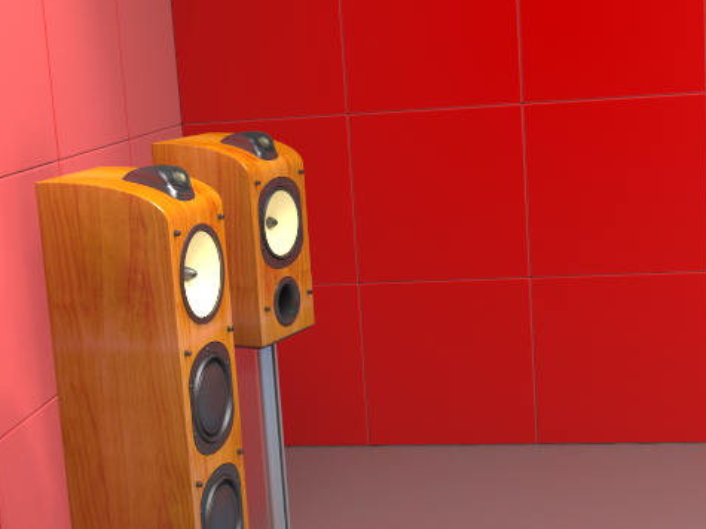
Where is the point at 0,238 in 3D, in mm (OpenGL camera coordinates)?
(-703, 52, -2599)

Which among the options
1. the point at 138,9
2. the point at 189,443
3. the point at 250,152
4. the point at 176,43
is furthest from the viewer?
the point at 176,43

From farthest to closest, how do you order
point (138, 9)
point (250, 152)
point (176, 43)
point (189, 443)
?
point (176, 43) > point (138, 9) > point (250, 152) > point (189, 443)

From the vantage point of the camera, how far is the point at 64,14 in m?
2.98

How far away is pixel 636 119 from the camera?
145 inches

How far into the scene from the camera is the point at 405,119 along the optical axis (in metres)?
3.79

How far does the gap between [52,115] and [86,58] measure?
0.92ft

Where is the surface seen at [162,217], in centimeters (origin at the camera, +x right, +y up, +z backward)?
(-29, 7, -200)

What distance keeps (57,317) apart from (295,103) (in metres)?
1.84

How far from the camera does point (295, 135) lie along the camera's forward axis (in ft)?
12.6

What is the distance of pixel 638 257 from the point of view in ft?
12.4

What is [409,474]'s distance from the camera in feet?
12.2

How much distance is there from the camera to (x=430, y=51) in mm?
3744

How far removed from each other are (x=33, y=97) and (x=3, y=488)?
32.6 inches

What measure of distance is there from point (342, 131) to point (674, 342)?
1.12m

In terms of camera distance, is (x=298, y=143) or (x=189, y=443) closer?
(x=189, y=443)

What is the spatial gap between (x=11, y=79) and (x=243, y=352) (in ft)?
2.42

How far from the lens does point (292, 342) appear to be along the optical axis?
3.97 m

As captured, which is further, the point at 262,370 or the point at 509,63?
the point at 509,63

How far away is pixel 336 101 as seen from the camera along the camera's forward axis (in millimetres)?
3809

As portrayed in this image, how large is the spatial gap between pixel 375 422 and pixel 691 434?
91 cm

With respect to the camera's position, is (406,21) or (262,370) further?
(406,21)

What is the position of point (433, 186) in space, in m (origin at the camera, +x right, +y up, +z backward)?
(0.23, 0.23, -3.81)
